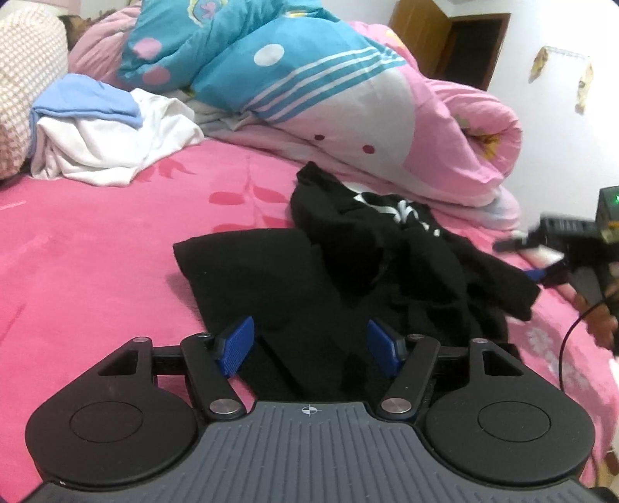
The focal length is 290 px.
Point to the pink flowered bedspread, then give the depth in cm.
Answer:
(97, 252), 16.1 cm

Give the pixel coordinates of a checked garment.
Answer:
(23, 77)

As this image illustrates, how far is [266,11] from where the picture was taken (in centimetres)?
44.9

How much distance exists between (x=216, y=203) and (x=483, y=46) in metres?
2.51

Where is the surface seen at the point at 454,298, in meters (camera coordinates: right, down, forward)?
(0.092, 0.028, 0.168)

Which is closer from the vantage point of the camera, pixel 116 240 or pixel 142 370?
pixel 142 370

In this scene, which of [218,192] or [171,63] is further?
[171,63]

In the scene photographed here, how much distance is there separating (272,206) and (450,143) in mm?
325

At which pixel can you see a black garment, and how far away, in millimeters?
(271, 279), 159 millimeters

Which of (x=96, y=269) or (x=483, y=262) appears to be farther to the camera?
(x=483, y=262)

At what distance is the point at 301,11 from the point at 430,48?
2.20 meters

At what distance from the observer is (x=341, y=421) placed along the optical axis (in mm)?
57

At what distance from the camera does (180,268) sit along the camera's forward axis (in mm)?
153

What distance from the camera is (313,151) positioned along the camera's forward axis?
1.667 ft

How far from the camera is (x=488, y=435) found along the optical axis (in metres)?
0.05

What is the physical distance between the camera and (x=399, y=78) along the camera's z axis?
15.18 inches

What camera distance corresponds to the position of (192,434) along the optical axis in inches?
1.98

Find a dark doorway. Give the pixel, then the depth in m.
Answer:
[476, 50], 1.628 m

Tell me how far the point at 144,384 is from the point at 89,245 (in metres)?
0.16

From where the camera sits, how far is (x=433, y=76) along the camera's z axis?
7.053ft

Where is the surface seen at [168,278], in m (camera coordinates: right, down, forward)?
(-0.092, 0.015, 0.172)
